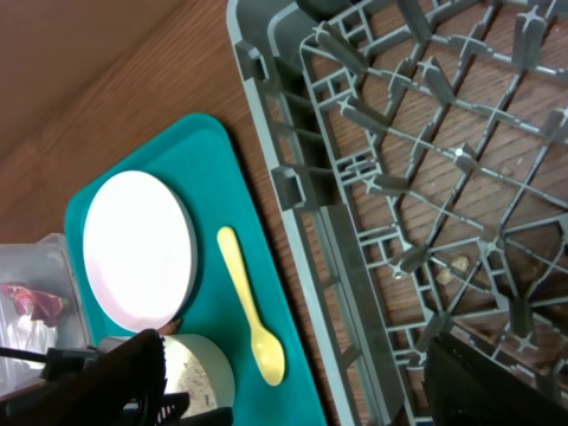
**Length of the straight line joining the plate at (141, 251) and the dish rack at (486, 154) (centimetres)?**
Approx. 38.0 cm

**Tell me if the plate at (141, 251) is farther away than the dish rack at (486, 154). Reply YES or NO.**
YES

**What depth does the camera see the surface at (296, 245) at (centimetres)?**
Approx. 24.7 cm

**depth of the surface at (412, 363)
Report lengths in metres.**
Approx. 0.285 m

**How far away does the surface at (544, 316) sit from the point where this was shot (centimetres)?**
Approx. 25.2 cm

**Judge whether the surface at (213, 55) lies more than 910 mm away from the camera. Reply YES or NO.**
NO

